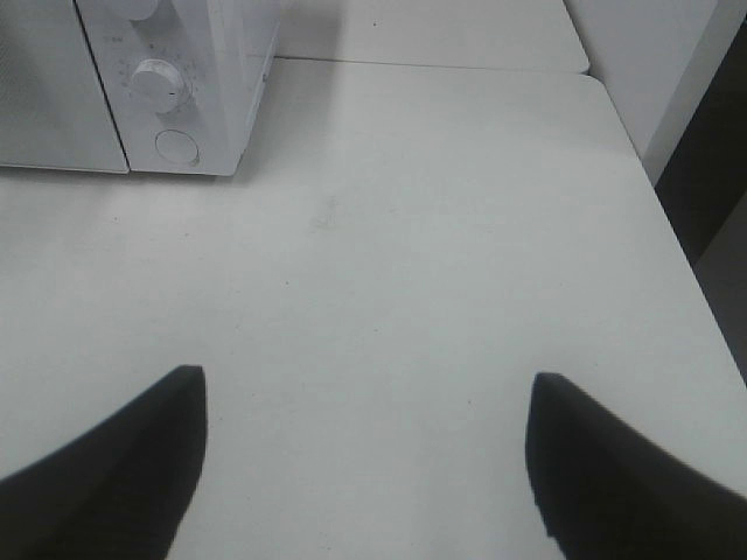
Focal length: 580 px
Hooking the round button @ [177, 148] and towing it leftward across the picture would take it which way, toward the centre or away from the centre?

away from the centre

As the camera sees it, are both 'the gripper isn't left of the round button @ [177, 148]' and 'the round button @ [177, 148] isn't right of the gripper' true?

yes

